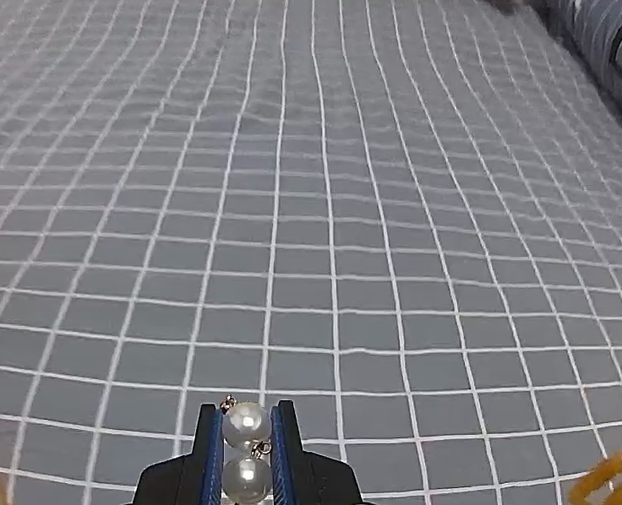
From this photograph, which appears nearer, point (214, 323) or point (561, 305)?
point (214, 323)

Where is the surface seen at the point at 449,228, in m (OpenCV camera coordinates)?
(0.135, -0.025, 0.495)

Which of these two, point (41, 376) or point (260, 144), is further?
point (260, 144)

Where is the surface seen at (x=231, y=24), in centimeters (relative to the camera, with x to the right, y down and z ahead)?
(-12.4, -38.6, 81.1)

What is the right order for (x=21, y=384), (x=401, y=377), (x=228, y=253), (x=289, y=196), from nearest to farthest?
(x=21, y=384), (x=401, y=377), (x=228, y=253), (x=289, y=196)

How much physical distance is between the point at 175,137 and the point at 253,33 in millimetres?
341

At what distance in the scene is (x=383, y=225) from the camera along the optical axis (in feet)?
1.582

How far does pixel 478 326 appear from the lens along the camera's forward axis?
39.8cm

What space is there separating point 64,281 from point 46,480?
6.62 inches

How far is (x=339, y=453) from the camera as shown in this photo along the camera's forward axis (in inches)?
11.77

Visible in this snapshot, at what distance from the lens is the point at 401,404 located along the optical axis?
33.4 cm

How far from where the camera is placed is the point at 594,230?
0.538 metres

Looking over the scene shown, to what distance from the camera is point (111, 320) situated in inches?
13.86

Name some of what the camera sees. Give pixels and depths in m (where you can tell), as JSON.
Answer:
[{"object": "grey checked bed", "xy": [291, 185], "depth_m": 0.511}, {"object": "pearl bead string", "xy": [246, 476]}]

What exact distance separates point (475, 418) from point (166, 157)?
38.9cm

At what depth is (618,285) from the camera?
466mm

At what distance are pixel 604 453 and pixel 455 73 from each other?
64.5cm

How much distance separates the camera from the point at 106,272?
387 millimetres
